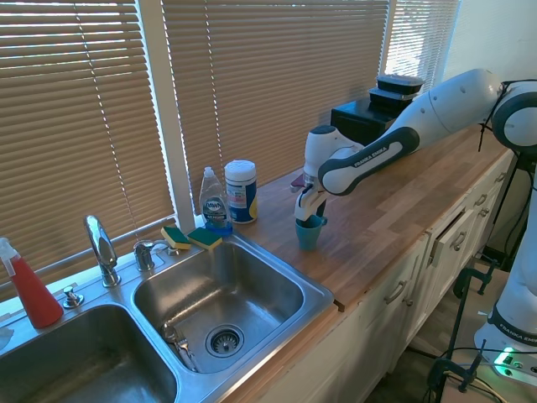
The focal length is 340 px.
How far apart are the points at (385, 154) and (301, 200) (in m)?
0.279
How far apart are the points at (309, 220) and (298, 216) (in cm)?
6.5
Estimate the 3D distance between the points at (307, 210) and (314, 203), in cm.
4.0
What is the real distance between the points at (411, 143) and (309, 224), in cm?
42.1
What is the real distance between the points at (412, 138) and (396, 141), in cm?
3.2
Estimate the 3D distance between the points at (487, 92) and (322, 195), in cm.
50.2
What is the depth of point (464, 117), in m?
0.679
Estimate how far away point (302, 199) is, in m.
0.953
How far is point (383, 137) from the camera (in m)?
0.753
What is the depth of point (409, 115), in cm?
72.9
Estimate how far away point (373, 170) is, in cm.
77.9
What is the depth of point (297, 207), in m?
0.972
